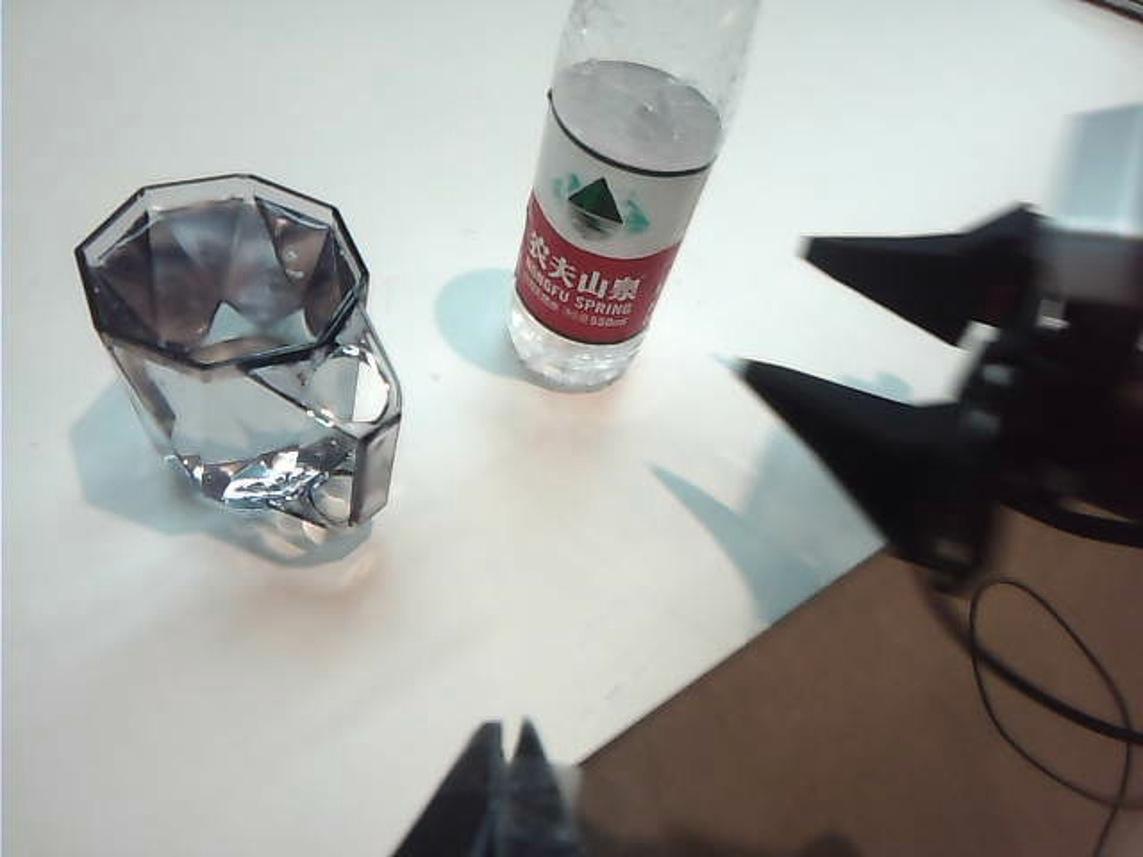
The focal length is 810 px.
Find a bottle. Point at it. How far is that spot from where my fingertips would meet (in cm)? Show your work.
Where the fingertips would meet: pixel (507, 755), depth ≈ 9.5 cm
Bottle: pixel (649, 70), depth ≈ 26.3 cm
Ahead = object depth - fingertip depth = 26.3 - 9.5 = 16.8 cm
Right of the fingertips ≈ 2.9 cm
Down from the fingertips ≈ -15.4 cm
Total distance = √(ahead² + right² + down²) = √(16.8² + 2.9² + (-15.4)²) = 23.0 cm
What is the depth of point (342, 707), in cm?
27.7
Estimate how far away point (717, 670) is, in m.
0.314
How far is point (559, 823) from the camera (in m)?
0.079
